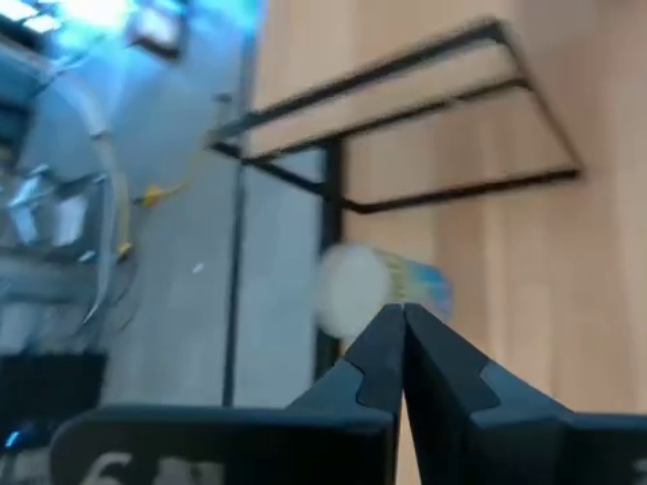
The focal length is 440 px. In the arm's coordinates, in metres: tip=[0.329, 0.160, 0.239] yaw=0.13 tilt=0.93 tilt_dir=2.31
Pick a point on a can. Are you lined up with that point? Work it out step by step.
Can: pixel (376, 284)
Spot straight below the gripper: (598, 379)
Gap right in the image ≈ -0.108 m
Gap up in the image ≈ 0.062 m
Image right, in the arm's axes = (cos(yaw), sin(yaw)) = (cos(0.13), sin(0.13)) = (0.992, 0.130)
Image up, in the arm's axes = (-sin(yaw), cos(yaw)) = (-0.130, 0.992)
Move = gap right × image right + gap up × image up = -0.108 × (0.992, 0.130) + 0.062 × (-0.130, 0.992) = (-0.115, 0.047) m
Target = tip + move = (0.329, 0.160) + (-0.115, 0.047) = (0.214, 0.207) m
Length of the move = √((-0.115)² + 0.047²) = 0.124 m
Lined up (within 0.02 m)? 0.124 ≥ 0.02, so no
